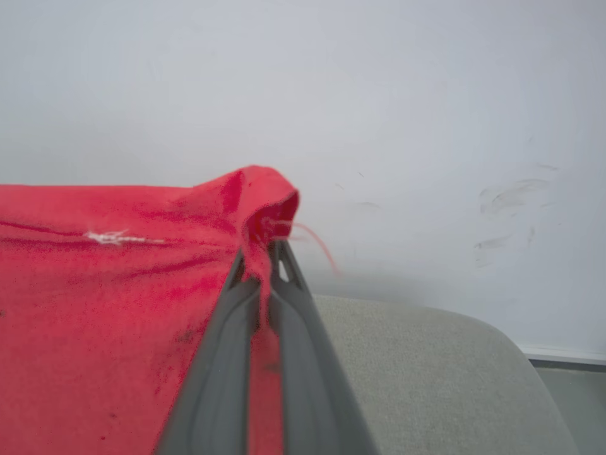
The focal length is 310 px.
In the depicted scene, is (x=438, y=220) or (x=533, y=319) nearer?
(x=438, y=220)

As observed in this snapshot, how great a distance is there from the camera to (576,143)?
16.57 inches

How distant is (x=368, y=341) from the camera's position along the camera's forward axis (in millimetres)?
373

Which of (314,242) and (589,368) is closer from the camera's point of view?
(314,242)

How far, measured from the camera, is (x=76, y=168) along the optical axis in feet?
1.44

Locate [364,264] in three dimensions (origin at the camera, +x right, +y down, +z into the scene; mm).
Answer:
(106, 64, 560)

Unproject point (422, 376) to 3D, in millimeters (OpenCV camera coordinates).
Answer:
(127, 160, 349)

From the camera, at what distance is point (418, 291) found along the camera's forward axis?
23.69 inches

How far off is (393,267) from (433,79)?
307 millimetres

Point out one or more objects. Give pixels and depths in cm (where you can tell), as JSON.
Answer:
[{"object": "pale wall", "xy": [428, 95], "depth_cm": 38.5}, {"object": "garment", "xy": [50, 285]}]

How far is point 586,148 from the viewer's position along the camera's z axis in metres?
0.42

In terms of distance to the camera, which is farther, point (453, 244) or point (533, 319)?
point (533, 319)

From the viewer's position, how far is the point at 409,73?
37.1 cm

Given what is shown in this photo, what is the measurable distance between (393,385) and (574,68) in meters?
0.40

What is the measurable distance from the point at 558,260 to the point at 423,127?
34.8 centimetres

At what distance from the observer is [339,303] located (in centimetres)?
42.8

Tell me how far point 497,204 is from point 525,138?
9.9 cm

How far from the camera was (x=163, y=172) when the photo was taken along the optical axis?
44.4 centimetres
